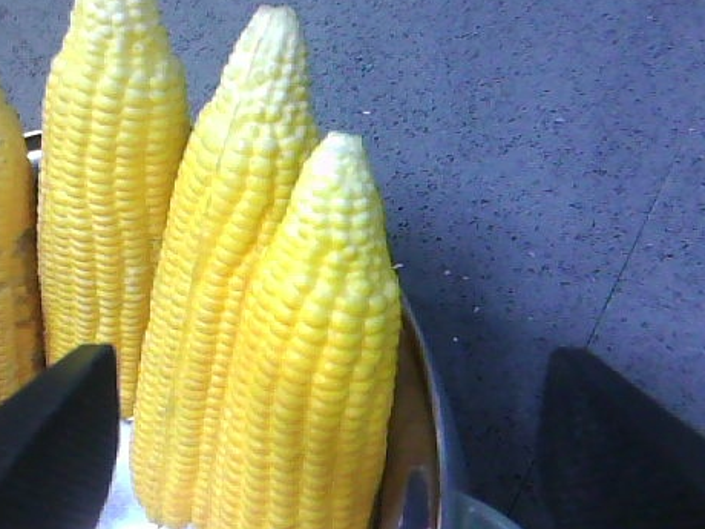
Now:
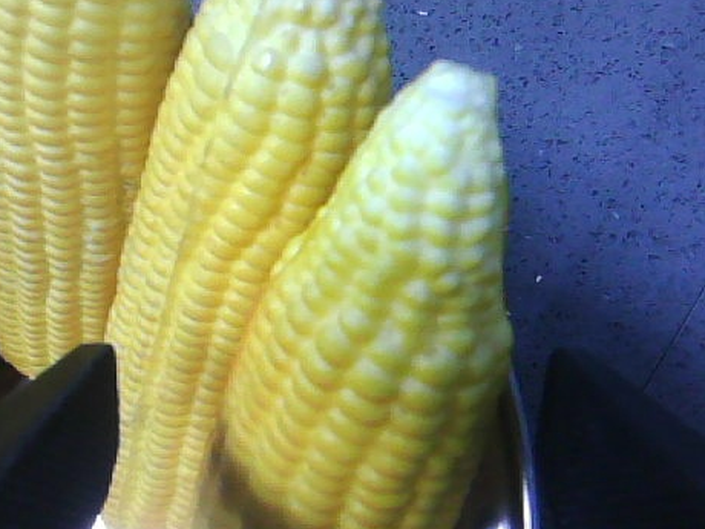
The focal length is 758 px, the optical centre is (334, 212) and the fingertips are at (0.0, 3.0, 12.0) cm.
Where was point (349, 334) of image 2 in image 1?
[298, 288]
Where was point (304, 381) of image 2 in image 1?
[276, 323]
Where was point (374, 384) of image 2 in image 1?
[316, 316]
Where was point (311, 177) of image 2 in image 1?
[275, 215]
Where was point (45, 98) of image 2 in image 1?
[100, 184]
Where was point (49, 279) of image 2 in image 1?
[99, 317]
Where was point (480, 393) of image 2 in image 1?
[379, 322]
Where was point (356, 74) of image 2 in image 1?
[296, 148]
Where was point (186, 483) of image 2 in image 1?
[207, 458]
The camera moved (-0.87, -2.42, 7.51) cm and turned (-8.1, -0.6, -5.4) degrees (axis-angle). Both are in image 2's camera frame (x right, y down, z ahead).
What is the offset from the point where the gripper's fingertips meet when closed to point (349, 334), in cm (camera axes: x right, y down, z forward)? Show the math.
In image 1: (298, 288)
Lens distortion: small
With the camera's turn undone = (298, 288) rotated by (8.1, 0.6, 5.4) degrees = (304, 177)
Disparity in y = 177 - 334 = -157 px
Pixels from centre = 177 - 212 = -35 px
Depth = (focal length × move down - pixels from centre × move ahead) / disparity = (758 × (-2.42) - (-35) × 7.51) / (-157) = (-1834.36 - (-262.85)) / (-157) = -1571.51 / (-157) = 10.0 cm
Right of the camera = (x - centre x) × depth / focal length = (349 - 334) × 10.0 / 758 = 0.2 cm
Down from the camera = (y - centre y) × depth / focal length = (334 - 212) × 10.0 / 758 = 1.6 cm
From the fingertips = (right, down, depth) - fingertips = (0.2, 1.6, 10.0) - (0.0, 3.0, 12.0) = (0.2, -1.4, -2.0) cm
If I closed now, would that point be between the fingertips? no
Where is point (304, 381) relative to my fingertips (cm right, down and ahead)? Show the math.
In image 1: (276, 323)
Lens distortion: small
With the camera's turn undone = (276, 323) rotated by (8.1, 0.6, 5.4) degrees = (279, 210)
Disparity in y = 210 - 381 = -171 px
Pixels from centre = 210 - 212 = -2 px
Depth = (focal length × move down - pixels from centre × move ahead) / disparity = (758 × (-2.42) - (-2) × 7.51) / (-171) = (-1834.36 - (-15.02)) / (-171) = -1819.34 / (-171) = 10.6 cm
Right of the camera = (x - centre x) × depth / focal length = (304 - 334) × 10.6 / 758 = -0.4 cm
Down from the camera = (y - centre y) × depth / focal length = (381 - 212) × 10.6 / 758 = 2.4 cm
From the fingertips = (right, down, depth) - fingertips = (-0.4, 2.4, 10.6) - (0.0, 3.0, 12.0) = (-0.4, -0.6, -1.4) cm
If I closed now, would that point be between the fingertips? maybe
